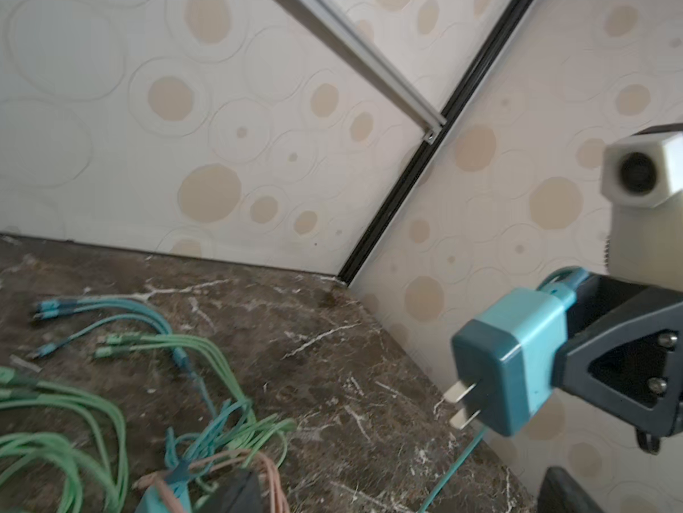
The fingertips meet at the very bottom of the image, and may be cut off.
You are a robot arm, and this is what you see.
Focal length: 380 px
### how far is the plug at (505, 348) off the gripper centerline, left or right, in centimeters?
Approximately 4.2 centimeters right.

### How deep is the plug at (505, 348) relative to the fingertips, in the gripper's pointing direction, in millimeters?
The plug at (505, 348): 53 millimeters.

